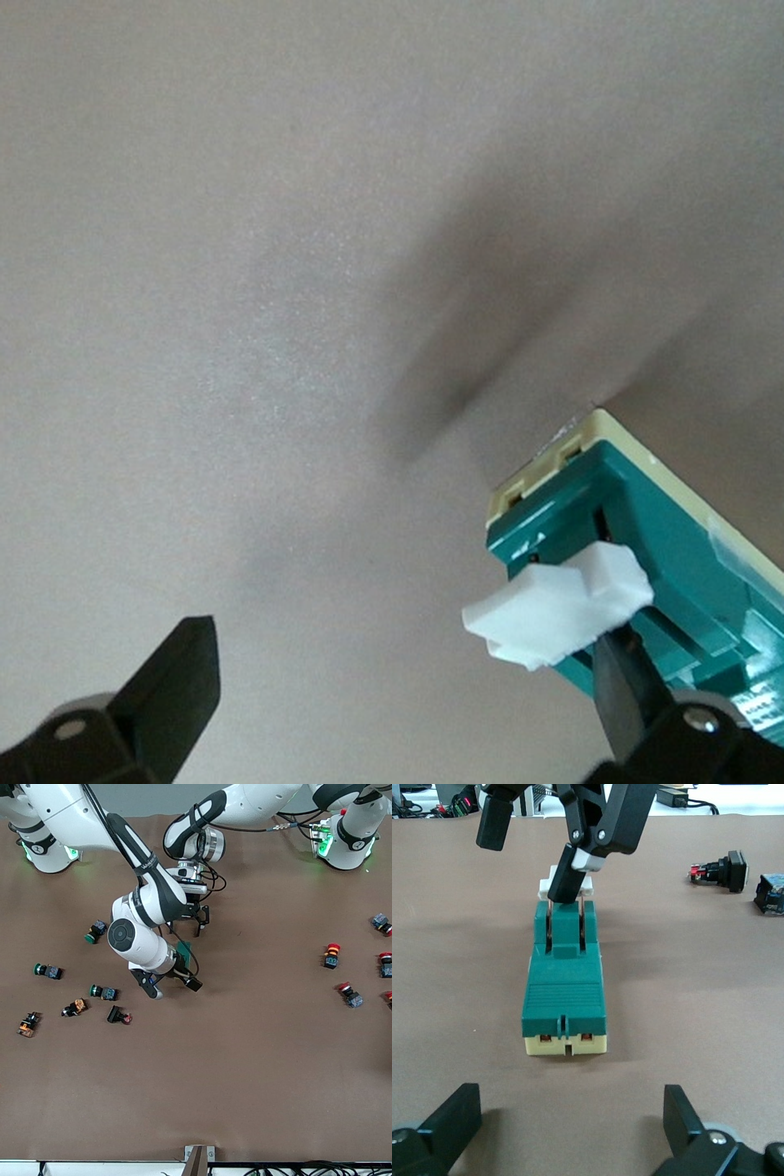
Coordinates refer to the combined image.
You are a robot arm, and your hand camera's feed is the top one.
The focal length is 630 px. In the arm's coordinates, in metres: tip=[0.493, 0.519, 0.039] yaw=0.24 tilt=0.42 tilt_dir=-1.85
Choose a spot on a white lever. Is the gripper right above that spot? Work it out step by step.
White lever: pixel (559, 605)
Where the gripper would land: (438, 527)
Offset right in the picture: about 0.039 m
Offset up in the picture: about 0.028 m (as if seen from straight overhead; perspective puts the point's pixel below the landing spot)
Picture right, in the arm's axes = (cos(yaw), sin(yaw)) = (cos(0.24), sin(0.24)) = (0.971, 0.238)
Picture up, in the arm's axes = (-sin(yaw), cos(yaw)) = (-0.238, 0.971)
Move = offset right * picture right + offset up * picture up = 0.039 * (0.971, 0.238) + 0.028 * (-0.238, 0.971) = (0.031, 0.036) m
Goal = tip + move = (0.493, 0.519) + (0.031, 0.036) = (0.524, 0.555) m
Length of the move = sqrt(0.031^2 + 0.036^2) = 0.048 m
Lined up (within 0.02 m)? 0.048 >= 0.02, so no
